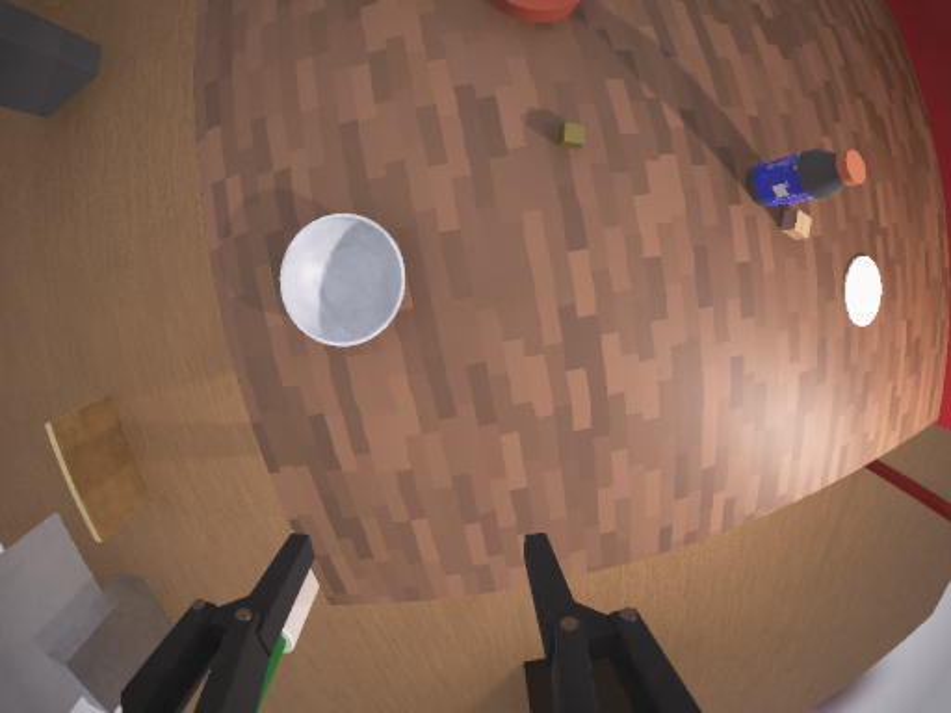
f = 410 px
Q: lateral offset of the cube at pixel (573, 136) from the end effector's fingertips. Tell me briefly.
Looks like 11.7 centimeters right.
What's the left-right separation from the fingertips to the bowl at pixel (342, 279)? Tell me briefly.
Best guess: 9.4 centimeters left.
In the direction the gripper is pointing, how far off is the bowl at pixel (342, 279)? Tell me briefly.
Around 26.9 centimeters forward.
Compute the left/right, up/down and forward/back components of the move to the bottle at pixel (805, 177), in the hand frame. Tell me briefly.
Go 32.4 centimeters right, 19.2 centimeters up and 17.1 centimeters forward.
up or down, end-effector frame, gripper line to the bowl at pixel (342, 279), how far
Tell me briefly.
Looks like 8.2 centimeters up.
